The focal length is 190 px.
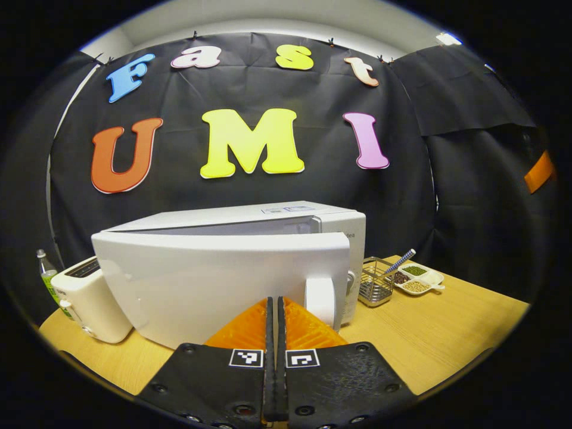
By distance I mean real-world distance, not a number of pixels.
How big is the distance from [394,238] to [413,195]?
0.255 metres

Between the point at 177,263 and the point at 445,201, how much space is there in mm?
1058

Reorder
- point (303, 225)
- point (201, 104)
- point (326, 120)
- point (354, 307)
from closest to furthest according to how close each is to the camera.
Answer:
point (303, 225) → point (354, 307) → point (201, 104) → point (326, 120)

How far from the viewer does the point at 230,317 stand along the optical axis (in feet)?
0.473

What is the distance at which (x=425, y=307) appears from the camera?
0.288 m

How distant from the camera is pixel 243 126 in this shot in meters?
0.581

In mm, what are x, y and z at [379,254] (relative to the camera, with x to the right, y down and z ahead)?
(406, 192, 735)

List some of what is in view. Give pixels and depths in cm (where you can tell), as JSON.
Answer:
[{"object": "white toaster", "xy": [89, 298]}, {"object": "bottle", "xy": [46, 274]}, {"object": "white microwave", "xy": [235, 223], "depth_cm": 22.5}, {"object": "white handle", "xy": [322, 301], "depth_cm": 12.3}]

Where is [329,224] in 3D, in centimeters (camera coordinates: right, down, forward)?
(5.4, 1.5, 23.1)

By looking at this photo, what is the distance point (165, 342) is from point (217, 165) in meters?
0.552

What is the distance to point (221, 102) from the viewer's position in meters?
0.547

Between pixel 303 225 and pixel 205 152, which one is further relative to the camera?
pixel 205 152

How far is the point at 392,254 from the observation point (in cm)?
75.1

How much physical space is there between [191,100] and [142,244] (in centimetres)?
66.0

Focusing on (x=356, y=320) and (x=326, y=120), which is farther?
(x=326, y=120)

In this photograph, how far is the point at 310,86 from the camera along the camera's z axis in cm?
63.7

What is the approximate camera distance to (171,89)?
0.466 metres

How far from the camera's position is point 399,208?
737 mm
